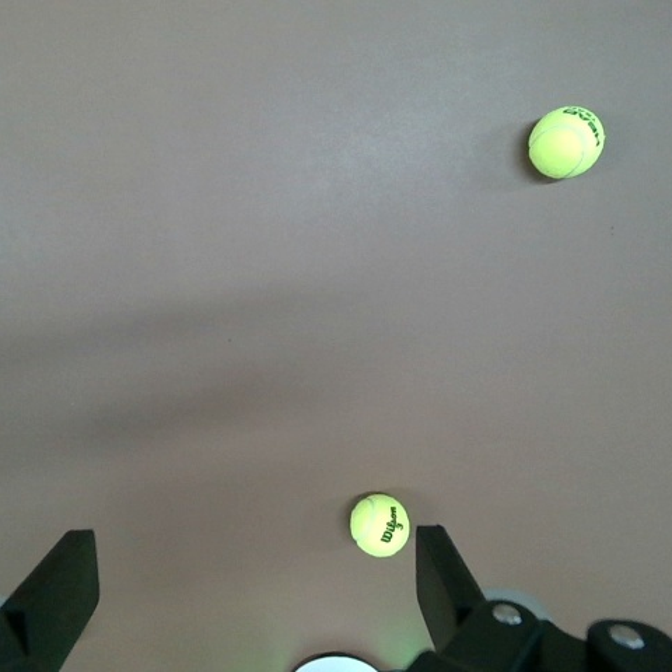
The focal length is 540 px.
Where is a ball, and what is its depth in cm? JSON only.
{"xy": [567, 136], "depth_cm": 50.6}
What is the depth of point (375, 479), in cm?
65.1
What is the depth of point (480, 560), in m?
0.672
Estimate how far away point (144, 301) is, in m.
0.611
